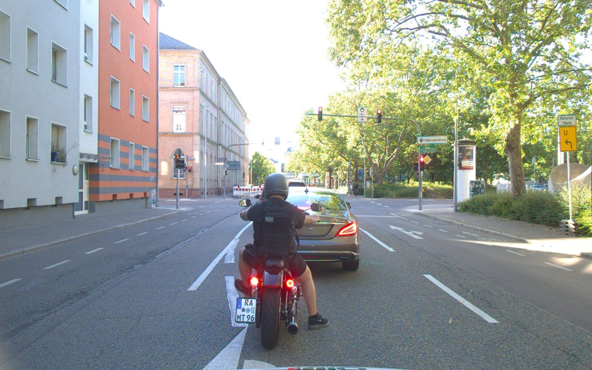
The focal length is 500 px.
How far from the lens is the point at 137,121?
1069 inches

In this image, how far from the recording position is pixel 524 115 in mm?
22625

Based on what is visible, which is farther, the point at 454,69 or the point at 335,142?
the point at 335,142

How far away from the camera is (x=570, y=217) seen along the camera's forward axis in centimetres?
1563

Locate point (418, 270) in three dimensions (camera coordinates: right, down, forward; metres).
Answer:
(2.12, 1.52, 8.98)

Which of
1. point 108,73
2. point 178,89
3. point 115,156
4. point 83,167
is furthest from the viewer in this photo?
point 178,89

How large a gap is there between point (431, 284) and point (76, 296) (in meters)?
5.24

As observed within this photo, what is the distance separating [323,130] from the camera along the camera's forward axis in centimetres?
7114

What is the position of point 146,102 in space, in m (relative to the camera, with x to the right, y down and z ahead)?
(-9.10, -4.49, 29.44)

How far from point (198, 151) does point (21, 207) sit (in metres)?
32.8

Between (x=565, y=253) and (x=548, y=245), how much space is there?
157cm

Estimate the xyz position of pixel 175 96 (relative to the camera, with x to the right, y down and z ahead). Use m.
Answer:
(-12.14, -7.93, 48.14)

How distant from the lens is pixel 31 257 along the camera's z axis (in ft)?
35.4

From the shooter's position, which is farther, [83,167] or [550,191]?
[83,167]

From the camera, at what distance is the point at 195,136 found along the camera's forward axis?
158 ft

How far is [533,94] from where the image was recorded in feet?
71.4

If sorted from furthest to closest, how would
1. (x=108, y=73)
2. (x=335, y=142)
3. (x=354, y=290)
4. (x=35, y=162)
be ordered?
(x=335, y=142) → (x=108, y=73) → (x=35, y=162) → (x=354, y=290)

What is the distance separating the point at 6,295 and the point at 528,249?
11.2 m

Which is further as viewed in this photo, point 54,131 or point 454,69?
point 454,69

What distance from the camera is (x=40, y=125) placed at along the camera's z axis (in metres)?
16.7

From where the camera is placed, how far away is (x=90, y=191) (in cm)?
2185

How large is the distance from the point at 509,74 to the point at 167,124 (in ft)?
119

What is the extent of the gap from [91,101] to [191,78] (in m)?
27.7
